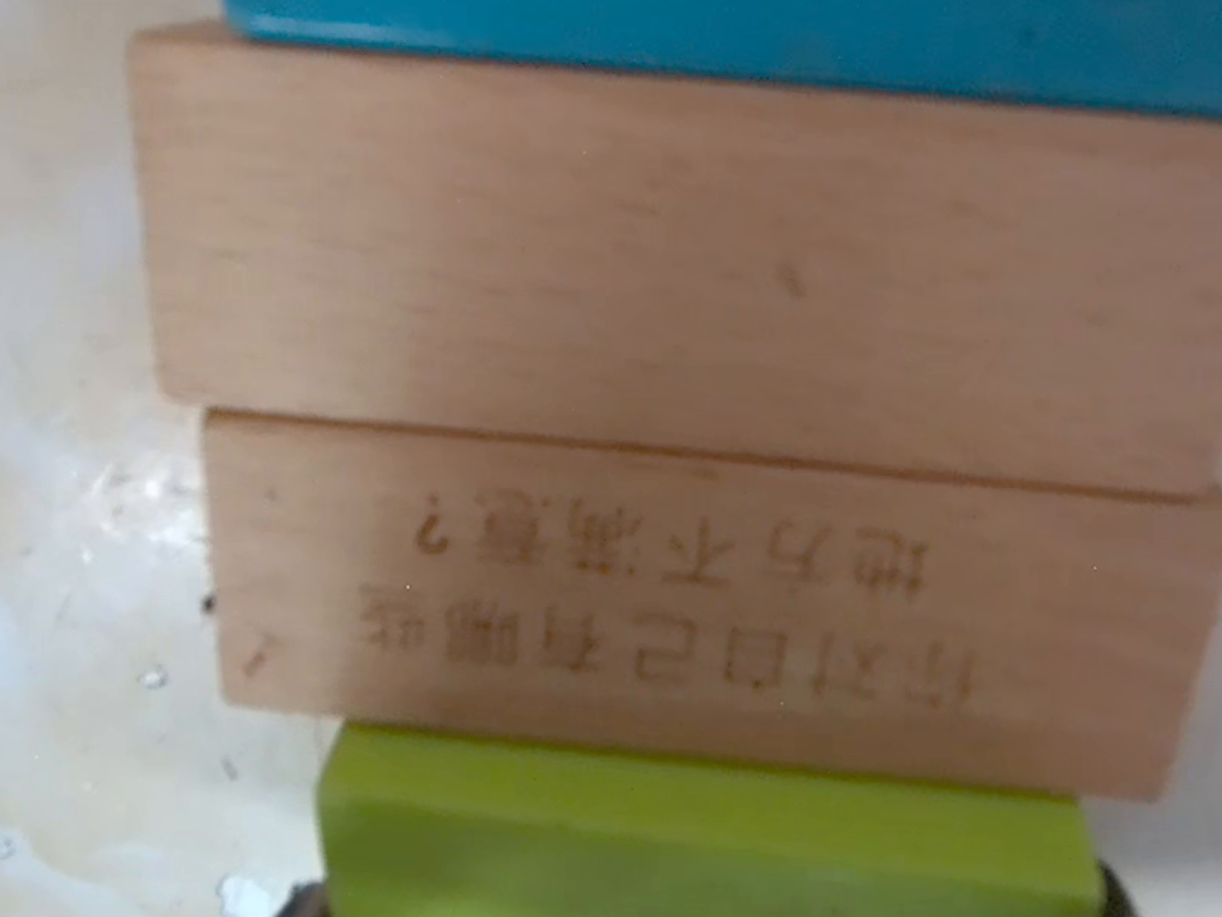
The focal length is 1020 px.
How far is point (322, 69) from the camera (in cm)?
6.4
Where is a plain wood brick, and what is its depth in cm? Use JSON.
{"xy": [702, 259], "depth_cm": 6.7}
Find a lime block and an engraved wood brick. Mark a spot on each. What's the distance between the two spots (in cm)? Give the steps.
Lime block: at (702, 841), depth ≈ 7.8 cm
Engraved wood brick: at (721, 604), depth ≈ 7.5 cm
Difference in the image plane ≈ 1.8 cm
Depth difference = 7.8 - 7.5 = 0.3 cm
Straight-line distance = sqrt(difference in the image plane^2 + depth difference^2) = sqrt(1.8^2 + 0.3^2) = 1.8 cm
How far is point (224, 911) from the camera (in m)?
0.11
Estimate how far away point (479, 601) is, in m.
0.08
